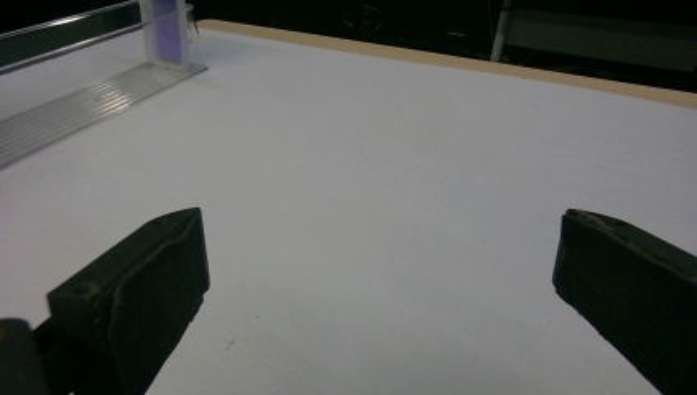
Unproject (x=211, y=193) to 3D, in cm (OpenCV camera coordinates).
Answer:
(-10.3, -0.3, 27.0)

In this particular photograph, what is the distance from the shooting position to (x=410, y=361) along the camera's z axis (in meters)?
0.172

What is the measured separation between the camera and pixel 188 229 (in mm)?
78

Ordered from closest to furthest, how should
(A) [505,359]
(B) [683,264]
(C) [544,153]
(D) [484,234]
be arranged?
(B) [683,264] → (A) [505,359] → (D) [484,234] → (C) [544,153]

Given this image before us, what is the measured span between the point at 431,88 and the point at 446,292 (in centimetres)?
25.6

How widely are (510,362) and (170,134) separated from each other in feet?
1.080

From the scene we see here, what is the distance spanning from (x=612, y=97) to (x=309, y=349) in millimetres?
376

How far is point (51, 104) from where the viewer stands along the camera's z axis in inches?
15.35

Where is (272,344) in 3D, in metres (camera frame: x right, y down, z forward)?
(-0.038, 0.075, 0.180)

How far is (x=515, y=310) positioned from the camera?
0.189 metres

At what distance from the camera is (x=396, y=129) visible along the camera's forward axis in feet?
1.074

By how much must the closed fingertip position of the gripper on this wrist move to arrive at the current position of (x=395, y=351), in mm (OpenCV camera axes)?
(15, 69, 63)

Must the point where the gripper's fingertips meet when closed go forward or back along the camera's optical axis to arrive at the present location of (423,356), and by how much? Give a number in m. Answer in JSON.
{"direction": "forward", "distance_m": 0.061}

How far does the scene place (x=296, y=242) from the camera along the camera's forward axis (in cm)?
23.0

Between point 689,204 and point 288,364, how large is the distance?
0.920 ft

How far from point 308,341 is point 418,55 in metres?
0.446

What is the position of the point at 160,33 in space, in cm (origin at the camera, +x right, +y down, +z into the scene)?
(-22.8, -19.9, 43.2)

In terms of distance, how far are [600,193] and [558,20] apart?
144.1 centimetres

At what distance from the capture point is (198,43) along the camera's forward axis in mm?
525

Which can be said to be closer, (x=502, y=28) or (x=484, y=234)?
(x=484, y=234)

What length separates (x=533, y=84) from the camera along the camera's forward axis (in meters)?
0.381

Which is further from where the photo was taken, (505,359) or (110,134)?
(110,134)

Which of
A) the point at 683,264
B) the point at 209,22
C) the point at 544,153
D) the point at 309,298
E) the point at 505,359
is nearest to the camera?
the point at 683,264

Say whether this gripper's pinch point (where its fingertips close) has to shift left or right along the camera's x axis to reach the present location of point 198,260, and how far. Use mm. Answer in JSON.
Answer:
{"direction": "left", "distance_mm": 42}

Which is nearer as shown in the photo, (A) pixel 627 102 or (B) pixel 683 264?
(B) pixel 683 264

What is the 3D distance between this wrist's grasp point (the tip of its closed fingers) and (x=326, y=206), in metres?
0.144

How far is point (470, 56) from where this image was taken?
6.156 ft
